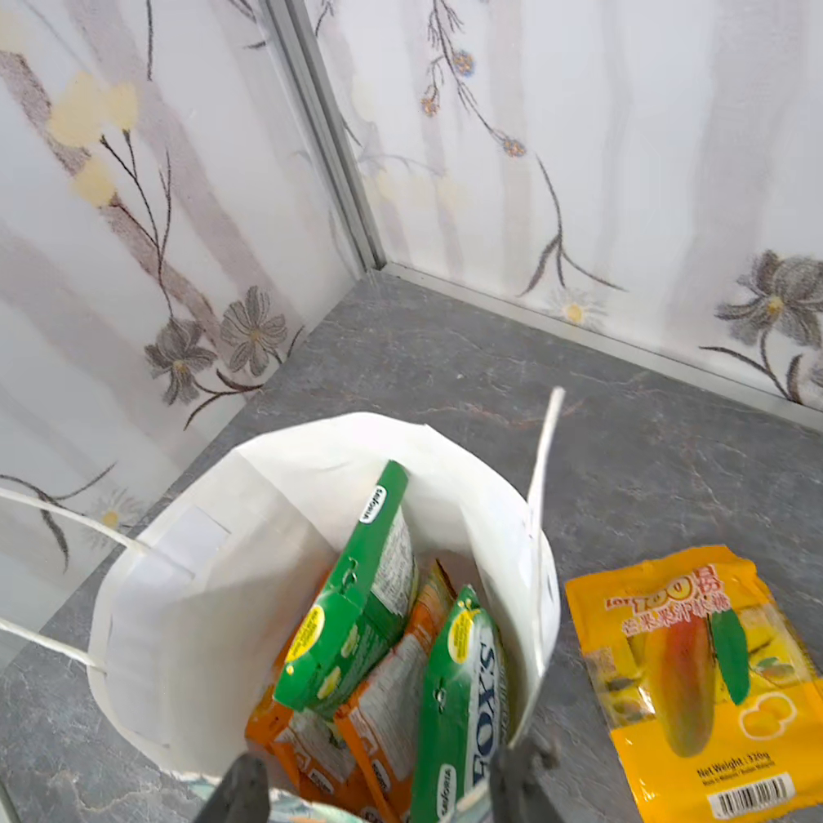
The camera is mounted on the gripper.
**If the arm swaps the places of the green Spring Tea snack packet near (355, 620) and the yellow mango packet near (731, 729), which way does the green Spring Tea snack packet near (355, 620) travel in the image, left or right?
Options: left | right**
right

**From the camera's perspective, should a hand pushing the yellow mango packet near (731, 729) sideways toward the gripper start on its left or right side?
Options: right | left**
right

